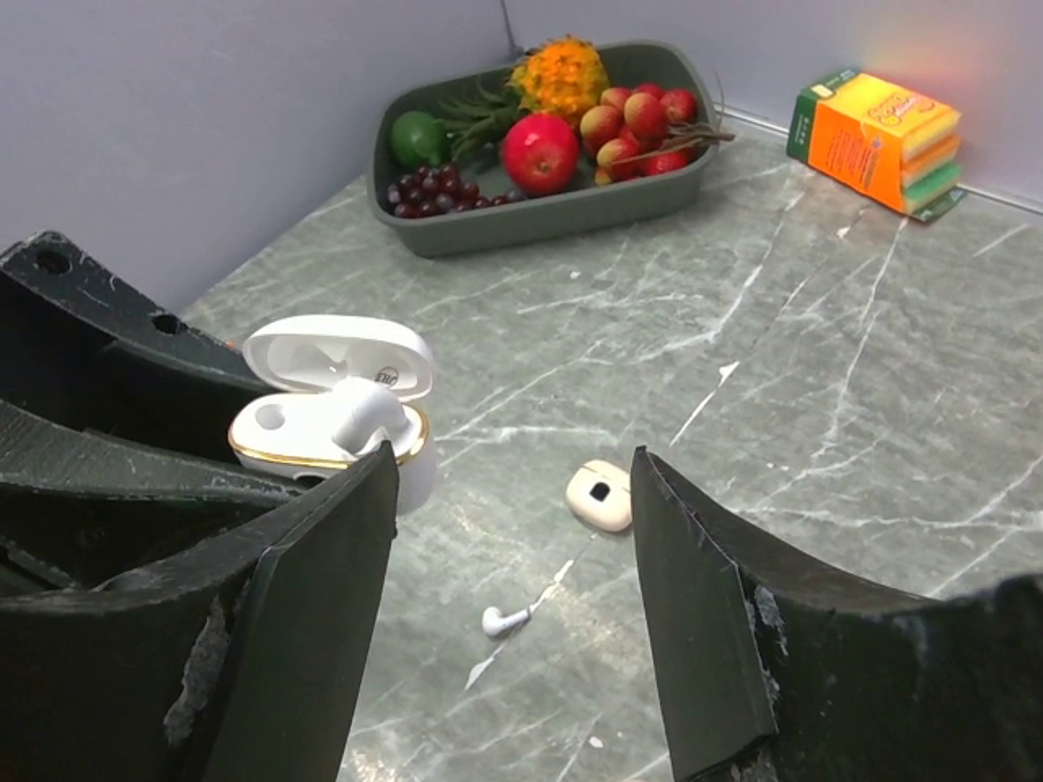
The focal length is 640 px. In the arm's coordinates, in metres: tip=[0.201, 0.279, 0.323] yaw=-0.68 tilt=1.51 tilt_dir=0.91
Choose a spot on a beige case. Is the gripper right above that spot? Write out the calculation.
Beige case: pixel (598, 489)
Spot straight below the gripper: (620, 710)
Gap right in the picture ≈ -0.004 m
Gap up in the picture ≈ 0.142 m
Picture right, in the arm's axes = (cos(yaw), sin(yaw)) = (cos(-0.68), sin(-0.68)) = (0.778, -0.629)
Picture up, in the arm's axes = (-sin(yaw), cos(yaw)) = (0.629, 0.778)
Move = gap right * picture right + gap up * picture up = -0.004 * (0.778, -0.629) + 0.142 * (0.629, 0.778) = (0.086, 0.113) m
Goal = tip + move = (0.201, 0.279) + (0.086, 0.113) = (0.287, 0.392) m
Distance to move = sqrt(0.086^2 + 0.113^2) = 0.142 m
Lined up (within 0.02 m)? 0.142 >= 0.02, so no
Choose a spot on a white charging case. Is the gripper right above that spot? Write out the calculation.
White charging case: pixel (302, 354)
Spot straight below the gripper: (620, 710)
Gap right in the picture ≈ -0.056 m
Gap up in the picture ≈ 0.034 m
Picture right, in the arm's axes = (cos(yaw), sin(yaw)) = (cos(-0.68), sin(-0.68)) = (0.778, -0.629)
Picture up, in the arm's axes = (-sin(yaw), cos(yaw)) = (0.629, 0.778)
Move = gap right * picture right + gap up * picture up = -0.056 * (0.778, -0.629) + 0.034 * (0.629, 0.778) = (-0.022, 0.062) m
Goal = tip + move = (0.201, 0.279) + (-0.022, 0.062) = (0.179, 0.341) m
Distance to move = sqrt((-0.022)^2 + 0.062^2) = 0.066 m
Lined up (within 0.02 m)? 0.066 >= 0.02, so no
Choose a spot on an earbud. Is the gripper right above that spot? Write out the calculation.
Earbud: pixel (494, 623)
Spot straight below the gripper: (620, 710)
Gap right in the picture ≈ -0.080 m
Gap up in the picture ≈ 0.053 m
Picture right, in the arm's axes = (cos(yaw), sin(yaw)) = (cos(-0.68), sin(-0.68)) = (0.778, -0.629)
Picture up, in the arm's axes = (-sin(yaw), cos(yaw)) = (0.629, 0.778)
Move = gap right * picture right + gap up * picture up = -0.080 * (0.778, -0.629) + 0.053 * (0.629, 0.778) = (-0.029, 0.092) m
Goal = tip + move = (0.201, 0.279) + (-0.029, 0.092) = (0.172, 0.371) m
Distance to move = sqrt((-0.029)^2 + 0.092^2) = 0.096 m
Lined up (within 0.02 m)? 0.096 >= 0.02, so no
